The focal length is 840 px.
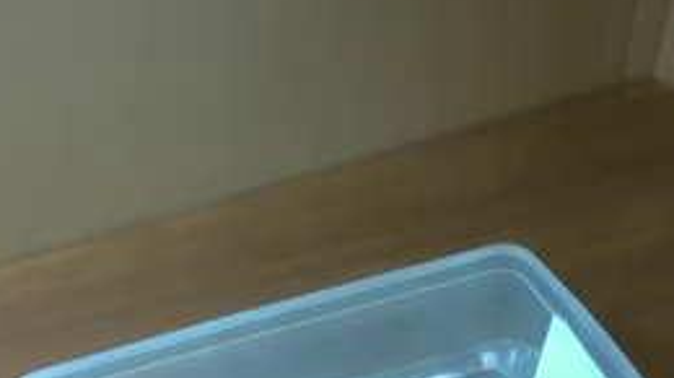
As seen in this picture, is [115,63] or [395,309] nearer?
[395,309]

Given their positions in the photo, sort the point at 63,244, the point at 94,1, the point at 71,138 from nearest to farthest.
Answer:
the point at 94,1
the point at 71,138
the point at 63,244

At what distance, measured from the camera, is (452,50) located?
2.443ft

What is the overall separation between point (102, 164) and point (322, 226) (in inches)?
7.35

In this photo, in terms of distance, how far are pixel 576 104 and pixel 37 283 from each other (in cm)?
51.1

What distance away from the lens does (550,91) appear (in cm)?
81.3

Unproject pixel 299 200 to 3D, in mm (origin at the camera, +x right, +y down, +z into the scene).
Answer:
(-34, 11, 728)

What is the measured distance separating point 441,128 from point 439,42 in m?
0.085

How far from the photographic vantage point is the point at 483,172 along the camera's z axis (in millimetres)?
740

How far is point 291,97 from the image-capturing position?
2.328ft

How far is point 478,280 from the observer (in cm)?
51.1

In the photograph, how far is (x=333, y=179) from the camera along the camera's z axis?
745 millimetres

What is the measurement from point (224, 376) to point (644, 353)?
0.282m

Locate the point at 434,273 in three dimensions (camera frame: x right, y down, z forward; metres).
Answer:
(0.056, 0.051, 0.504)

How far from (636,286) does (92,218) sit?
0.430 metres

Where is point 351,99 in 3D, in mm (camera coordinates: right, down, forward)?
(10, -74, 734)

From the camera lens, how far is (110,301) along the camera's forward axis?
63.9 centimetres

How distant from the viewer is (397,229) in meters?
0.687

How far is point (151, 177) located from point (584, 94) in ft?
1.351

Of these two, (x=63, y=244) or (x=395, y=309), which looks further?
(x=63, y=244)

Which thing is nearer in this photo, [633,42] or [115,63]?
[115,63]

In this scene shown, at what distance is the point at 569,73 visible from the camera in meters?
0.809

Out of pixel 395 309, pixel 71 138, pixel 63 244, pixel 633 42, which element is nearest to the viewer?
pixel 395 309
